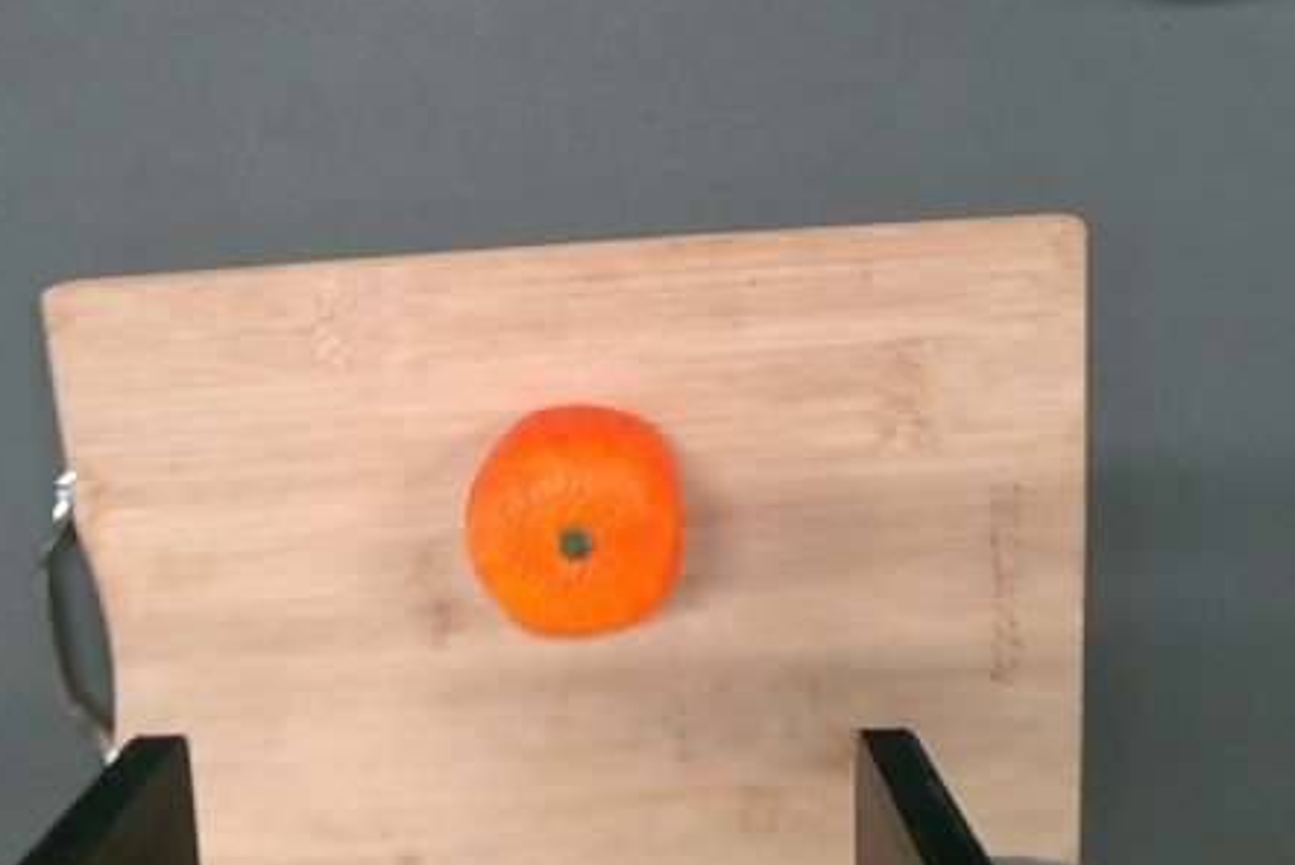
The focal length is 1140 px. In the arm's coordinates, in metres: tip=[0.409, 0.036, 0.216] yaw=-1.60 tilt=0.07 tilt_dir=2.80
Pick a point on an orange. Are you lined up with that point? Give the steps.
Orange: at (575, 497)
Where the gripper would land: (574, 520)
Error right in the image ≈ 0.001 m
Error up in the image ≈ 0.006 m
Image right, in the arm's axes = (cos(yaw), sin(yaw)) = (cos(-1.60), sin(-1.60)) = (-0.029, -1.000)
Image up, in the arm's axes = (-sin(yaw), cos(yaw)) = (1.000, -0.029)
Move = error right × image right + error up × image up = 0.001 × (-0.029, -1.000) + 0.006 × (1.000, -0.029) = (0.006, -0.001) m
Target = tip + move = (0.409, 0.036) + (0.006, -0.001) = (0.415, 0.035) m
Length of the move = √(0.006² + (-0.001)²) = 0.006 m
Lined up (within 0.02 m)? 0.006 < 0.02, so yes
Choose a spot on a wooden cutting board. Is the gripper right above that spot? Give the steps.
Wooden cutting board: at (420, 772)
Where the gripper would land: (574, 520)
Error right in the image ≈ -0.057 m
Error up in the image ≈ -0.106 m
Image right, in the arm's axes = (cos(yaw), sin(yaw)) = (cos(-1.60), sin(-1.60)) = (-0.029, -1.000)
Image up, in the arm's axes = (-sin(yaw), cos(yaw)) = (1.000, -0.029)
Move = error right × image right + error up × image up = -0.057 × (-0.029, -1.000) + (-0.106) × (1.000, -0.029) = (-0.104, 0.060) m
Target = tip + move = (0.409, 0.036) + (-0.104, 0.060) = (0.305, 0.096) m
Length of the move = √((-0.104)² + 0.060²) = 0.120 m
Lined up (within 0.02 m)? 0.120 ≥ 0.02, so no
